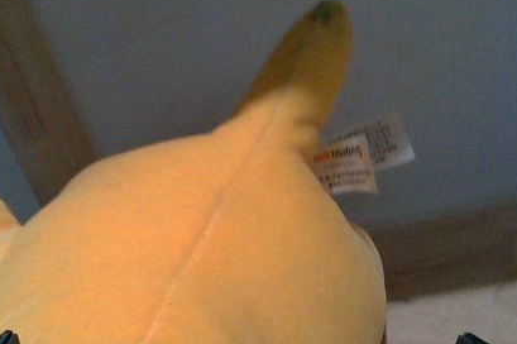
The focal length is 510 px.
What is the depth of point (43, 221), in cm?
15.7
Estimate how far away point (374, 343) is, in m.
0.172
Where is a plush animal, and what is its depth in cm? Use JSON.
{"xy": [194, 300], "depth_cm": 11.3}
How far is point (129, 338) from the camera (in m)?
0.098
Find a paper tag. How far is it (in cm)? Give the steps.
Location: (341, 163)
Endpoints: (337, 139), (347, 191)
Size in pixels = √((347 - 337)² + (191 - 139)²) = 53 px
Physical size ≈ 2.0 cm
Depth = focal length · physical size / size in pixels = 510 · 2.0 / 53 = 19.2 cm
